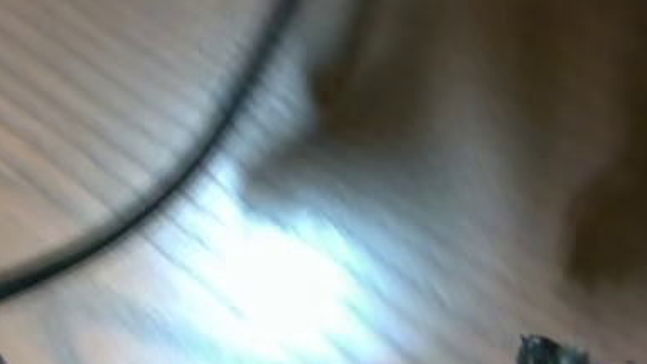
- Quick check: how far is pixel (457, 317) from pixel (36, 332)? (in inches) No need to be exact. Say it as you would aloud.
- Five inches.
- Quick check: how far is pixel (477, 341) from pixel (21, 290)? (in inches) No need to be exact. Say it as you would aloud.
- Five inches.
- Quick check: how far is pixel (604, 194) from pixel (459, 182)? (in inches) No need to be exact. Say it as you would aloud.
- One inch.
